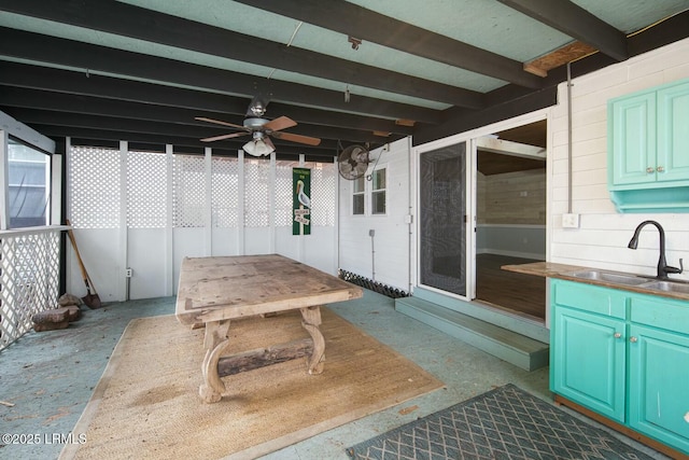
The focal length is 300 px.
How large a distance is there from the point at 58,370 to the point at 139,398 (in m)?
1.07

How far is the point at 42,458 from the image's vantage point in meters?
1.69

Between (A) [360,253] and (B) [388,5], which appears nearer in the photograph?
(B) [388,5]

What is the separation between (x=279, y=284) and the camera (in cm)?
250

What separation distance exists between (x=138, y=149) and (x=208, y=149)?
105cm

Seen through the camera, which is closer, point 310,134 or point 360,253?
point 310,134

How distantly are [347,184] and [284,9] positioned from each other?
473 centimetres

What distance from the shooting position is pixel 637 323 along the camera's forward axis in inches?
68.3

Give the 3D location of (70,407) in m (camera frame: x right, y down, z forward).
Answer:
(-1.93, 1.25, 2.14)

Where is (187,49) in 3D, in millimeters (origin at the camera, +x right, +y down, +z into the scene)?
(-1114, -1286, 2166)

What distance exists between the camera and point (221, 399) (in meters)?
2.24

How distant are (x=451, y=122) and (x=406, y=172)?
1.05m

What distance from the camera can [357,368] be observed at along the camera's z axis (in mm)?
2678

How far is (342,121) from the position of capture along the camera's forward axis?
409 centimetres

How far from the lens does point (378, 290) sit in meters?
5.46

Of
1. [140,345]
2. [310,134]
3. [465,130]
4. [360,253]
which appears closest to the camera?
[140,345]

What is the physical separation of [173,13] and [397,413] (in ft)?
10.2

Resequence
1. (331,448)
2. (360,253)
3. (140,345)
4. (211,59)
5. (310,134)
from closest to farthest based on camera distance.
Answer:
(331,448) → (211,59) → (140,345) → (310,134) → (360,253)

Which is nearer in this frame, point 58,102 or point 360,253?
point 58,102

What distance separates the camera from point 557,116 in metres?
2.79

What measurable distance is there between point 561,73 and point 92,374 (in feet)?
16.0

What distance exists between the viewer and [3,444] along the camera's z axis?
180 centimetres

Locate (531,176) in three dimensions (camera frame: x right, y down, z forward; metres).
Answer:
(4.70, -1.35, 7.66)
